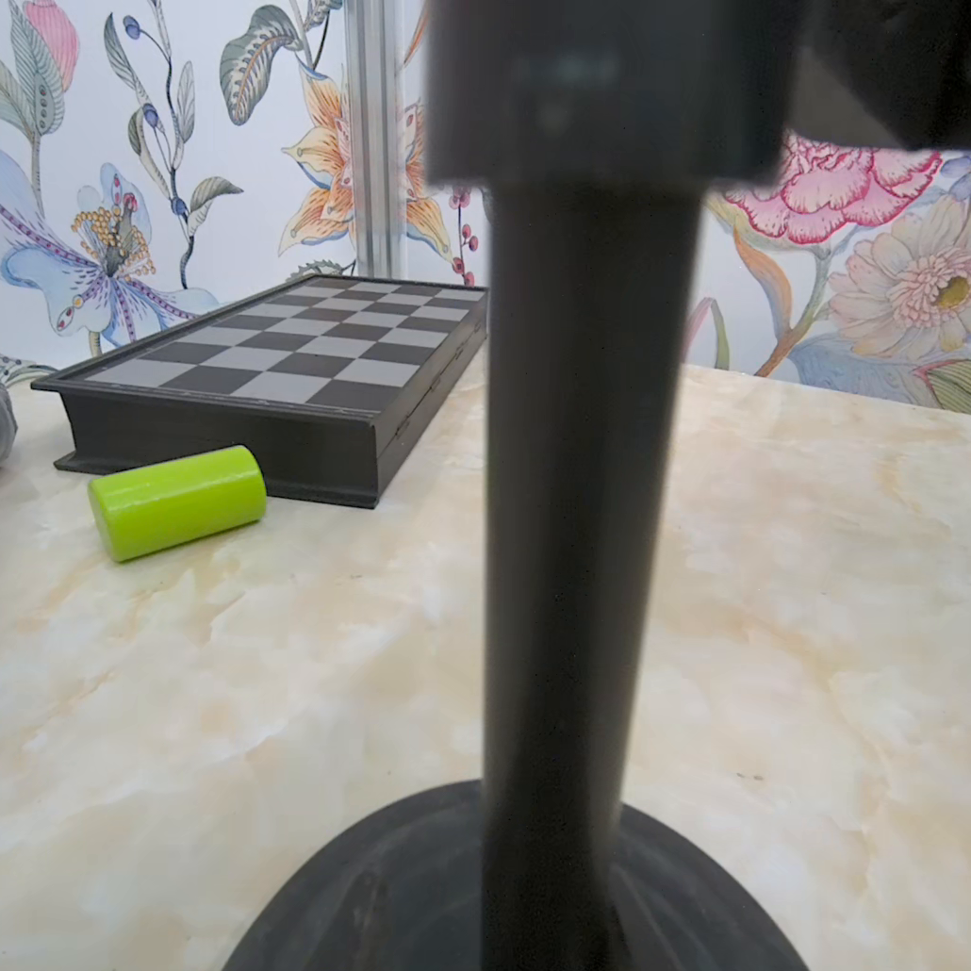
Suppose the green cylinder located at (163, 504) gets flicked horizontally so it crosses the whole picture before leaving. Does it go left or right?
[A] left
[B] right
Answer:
[B]
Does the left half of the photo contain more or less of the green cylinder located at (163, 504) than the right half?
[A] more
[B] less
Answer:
[A]
